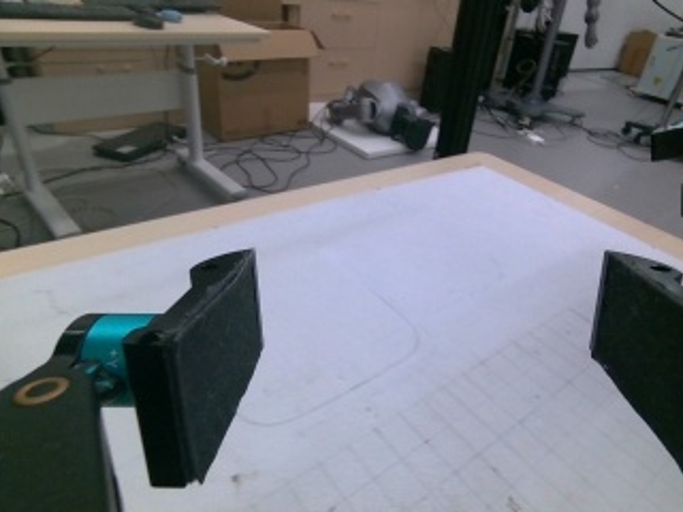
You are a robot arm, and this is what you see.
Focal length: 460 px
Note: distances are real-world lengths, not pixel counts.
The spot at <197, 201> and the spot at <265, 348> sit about 163.5 cm from each other.
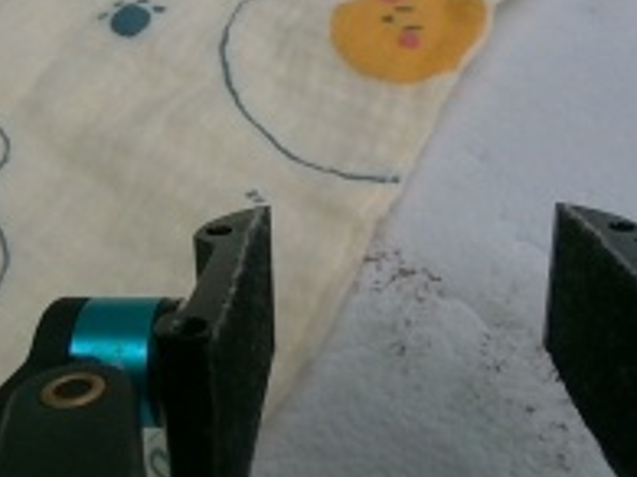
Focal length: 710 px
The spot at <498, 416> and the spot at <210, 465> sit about 6.4 cm from each other.
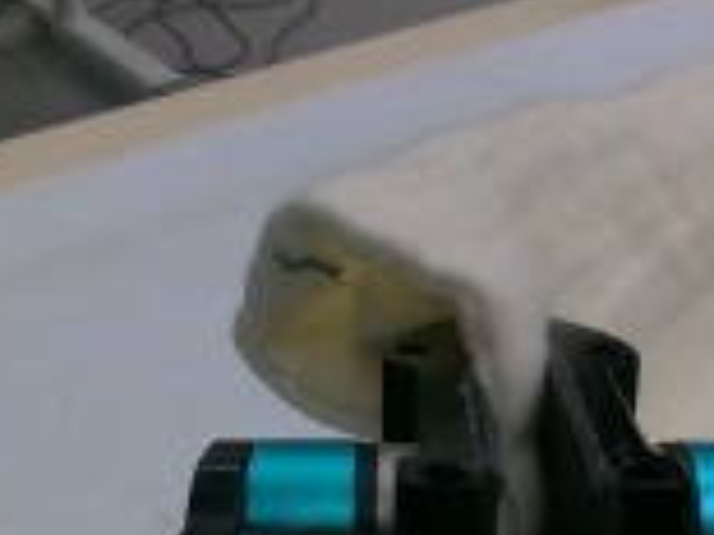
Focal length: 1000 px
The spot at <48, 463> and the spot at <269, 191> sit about 16.6 cm from each other.
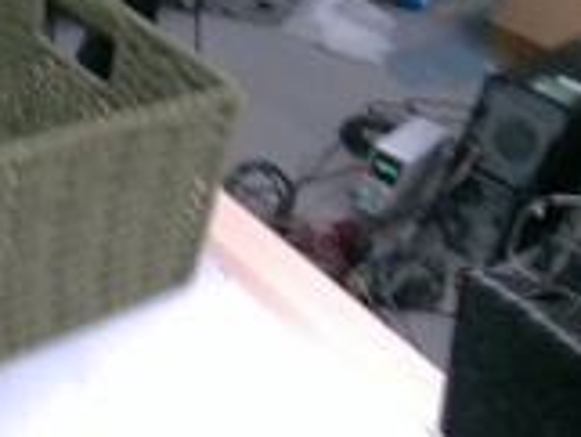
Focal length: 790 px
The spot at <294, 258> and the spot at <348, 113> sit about 166.6 cm from each other.
